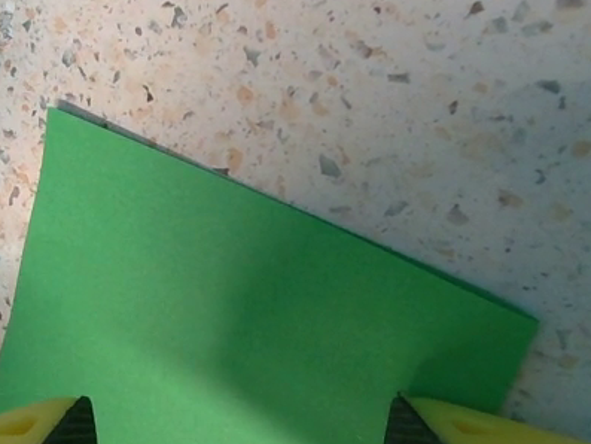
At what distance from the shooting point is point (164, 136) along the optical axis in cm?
10.8

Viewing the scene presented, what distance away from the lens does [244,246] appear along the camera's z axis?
10.3 cm

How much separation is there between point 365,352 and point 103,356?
0.186ft

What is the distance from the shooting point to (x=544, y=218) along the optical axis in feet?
0.281

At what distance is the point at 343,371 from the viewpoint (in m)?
0.099

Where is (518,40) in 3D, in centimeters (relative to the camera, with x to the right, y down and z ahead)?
(3.1, -2.5, 8.4)

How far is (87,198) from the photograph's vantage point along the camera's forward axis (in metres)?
0.116

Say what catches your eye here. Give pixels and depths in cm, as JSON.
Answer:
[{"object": "green paper", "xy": [261, 353], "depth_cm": 10.5}]

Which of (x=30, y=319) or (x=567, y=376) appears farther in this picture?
(x=30, y=319)

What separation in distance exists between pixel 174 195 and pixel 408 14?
0.051 m

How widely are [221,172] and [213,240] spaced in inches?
0.49

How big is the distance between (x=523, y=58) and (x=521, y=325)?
38 millimetres

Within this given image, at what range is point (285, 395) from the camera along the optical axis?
104 mm

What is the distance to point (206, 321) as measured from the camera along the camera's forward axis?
0.356ft

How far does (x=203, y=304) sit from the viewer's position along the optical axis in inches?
4.26

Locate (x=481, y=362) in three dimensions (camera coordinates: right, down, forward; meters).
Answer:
(0.027, 0.021, 0.090)
